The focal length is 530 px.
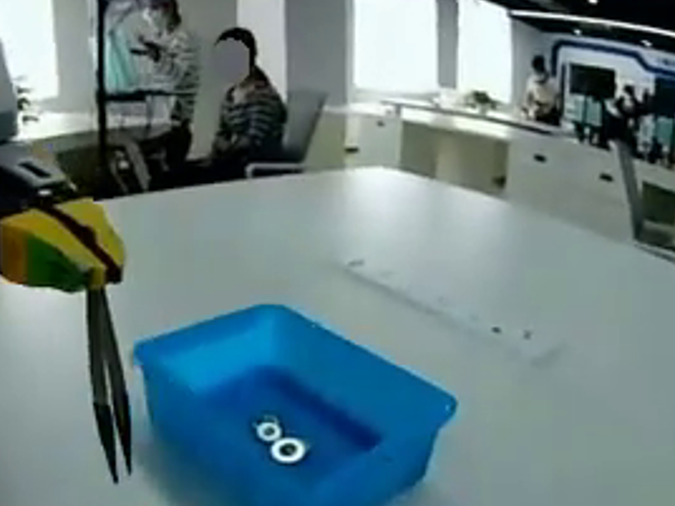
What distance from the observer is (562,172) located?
8.107 ft

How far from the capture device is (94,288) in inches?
7.21

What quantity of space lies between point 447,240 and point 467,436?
0.465m

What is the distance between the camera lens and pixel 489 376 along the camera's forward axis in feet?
1.372

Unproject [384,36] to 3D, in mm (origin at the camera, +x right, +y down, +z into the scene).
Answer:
(606, -2329, 5440)

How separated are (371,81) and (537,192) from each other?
321.5cm

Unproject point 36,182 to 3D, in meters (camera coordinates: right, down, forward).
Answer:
(-0.135, -0.037, 0.216)

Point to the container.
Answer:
(346,451)

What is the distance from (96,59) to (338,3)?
10.471 feet

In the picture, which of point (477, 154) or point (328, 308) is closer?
point (328, 308)

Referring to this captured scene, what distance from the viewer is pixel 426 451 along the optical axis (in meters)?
0.277

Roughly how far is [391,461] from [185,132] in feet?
8.018

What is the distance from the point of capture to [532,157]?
2607 mm

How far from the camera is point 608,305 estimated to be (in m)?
0.603

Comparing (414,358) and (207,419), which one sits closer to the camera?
(207,419)

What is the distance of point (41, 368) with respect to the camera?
0.357m

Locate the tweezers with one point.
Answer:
[112,381]

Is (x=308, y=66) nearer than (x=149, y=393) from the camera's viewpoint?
No

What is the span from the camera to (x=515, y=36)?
21.547 ft
